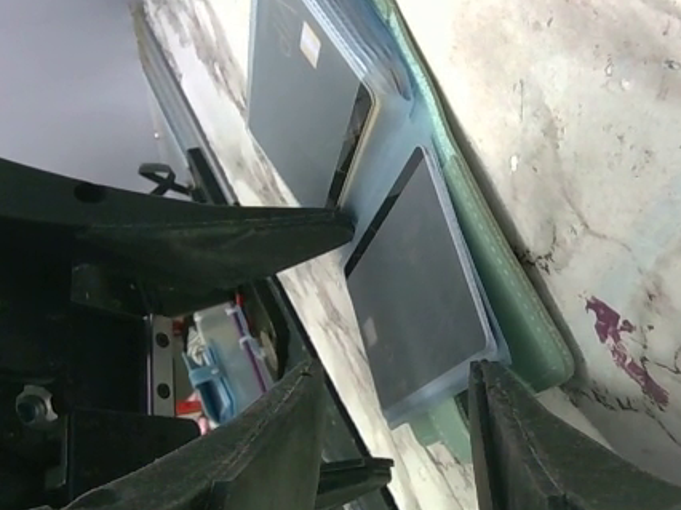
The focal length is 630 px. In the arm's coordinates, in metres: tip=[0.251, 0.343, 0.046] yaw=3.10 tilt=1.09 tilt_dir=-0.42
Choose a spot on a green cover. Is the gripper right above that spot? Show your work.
Green cover: pixel (541, 355)
Spot straight below the gripper: (463, 351)
Gap right in the picture ≈ 0.019 m
Gap up in the picture ≈ 0.008 m
Picture right, in the arm's axes = (cos(yaw), sin(yaw)) = (cos(3.10), sin(3.10)) = (-0.999, 0.042)
Picture up, in the arm's axes = (-sin(yaw), cos(yaw)) = (-0.042, -0.999)
Move = gap right · picture right + gap up · picture up = 0.019 · (-0.999, 0.042) + 0.008 · (-0.042, -0.999) = (-0.019, -0.007) m
Target = tip + move = (0.251, 0.343) + (-0.019, -0.007) = (0.232, 0.336) m
Distance to move = √((-0.019)² + (-0.007)²) = 0.02025 m
Lined up (within 0.02 m)? 0.02025 ≥ 0.02, so no
